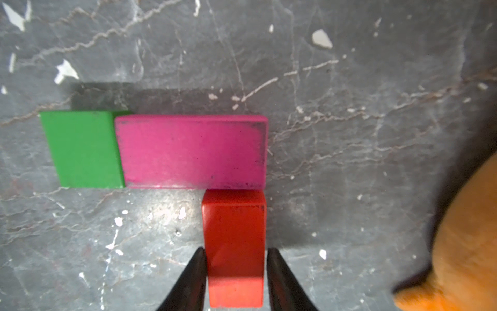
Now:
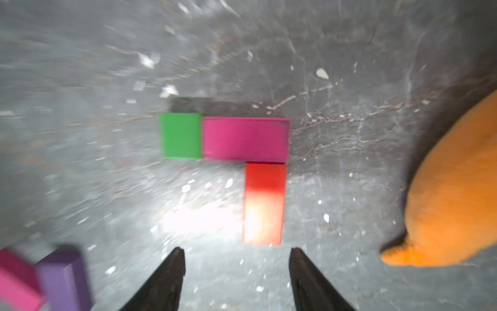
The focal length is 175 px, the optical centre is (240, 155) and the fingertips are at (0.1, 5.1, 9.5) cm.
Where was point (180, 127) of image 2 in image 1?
[79, 136]
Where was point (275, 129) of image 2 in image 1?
[242, 137]
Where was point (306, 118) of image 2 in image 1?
[295, 115]
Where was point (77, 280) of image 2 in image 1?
out of view
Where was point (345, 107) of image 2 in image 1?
[357, 96]
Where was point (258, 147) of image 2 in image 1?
[217, 167]
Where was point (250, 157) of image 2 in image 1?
[205, 182]
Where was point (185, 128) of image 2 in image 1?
[90, 138]
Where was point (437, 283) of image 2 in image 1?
out of view
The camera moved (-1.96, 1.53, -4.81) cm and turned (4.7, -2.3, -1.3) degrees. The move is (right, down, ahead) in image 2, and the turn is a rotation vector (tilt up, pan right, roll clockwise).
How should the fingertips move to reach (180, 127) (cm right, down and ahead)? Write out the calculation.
Same point in image 1: (79, 136)
Lens distortion: small
With the camera's turn undone = (79, 136) rotated by (-4.7, 2.3, 1.3) degrees = (93, 147)
Disparity in x = 93 - 180 = -87 px
Pixels from centre = 93 - 240 = -147 px
Depth = (focal length * move right - pixels from centre * move ahead) / disparity = (175 * (-1.96) - (-147) * (-4.81)) / (-87) = (-343 - 707.07) / (-87) = -1050.07 / (-87) = 12.1 cm
Right of the camera = (x - centre x) * depth / focal length = (180 - 240) * 12.1 / 175 = -4.1 cm
Down from the camera = (y - centre y) * depth / focal length = (127 - 155) * 12.1 / 175 = -1.9 cm
From the fingertips = (right, down, depth) - fingertips = (-4.1, -1.9, 12.1) - (0.1, 5.1, 9.5) = (-4.2, -7.0, 2.6) cm
Between the fingers? no
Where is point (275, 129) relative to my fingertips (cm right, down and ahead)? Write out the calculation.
Same point in image 1: (242, 137)
Lens distortion: small
With the camera's turn undone = (242, 137) rotated by (-4.7, 2.3, 1.3) degrees = (249, 152)
Disparity in x = 249 - 275 = -26 px
Pixels from centre = 249 - 240 = 9 px
Depth = (focal length * move right - pixels from centre * move ahead) / disparity = (175 * (-1.96) - 9 * (-4.81)) / (-26) = (-343 - (-43.29)) / (-26) = -299.71 / (-26) = 11.5 cm
Right of the camera = (x - centre x) * depth / focal length = (275 - 240) * 11.5 / 175 = 2.3 cm
Down from the camera = (y - centre y) * depth / focal length = (129 - 155) * 11.5 / 175 = -1.7 cm
From the fingertips = (right, down, depth) - fingertips = (2.3, -1.7, 11.5) - (0.1, 5.1, 9.5) = (2.2, -6.8, 2.0) cm
Between the fingers? no
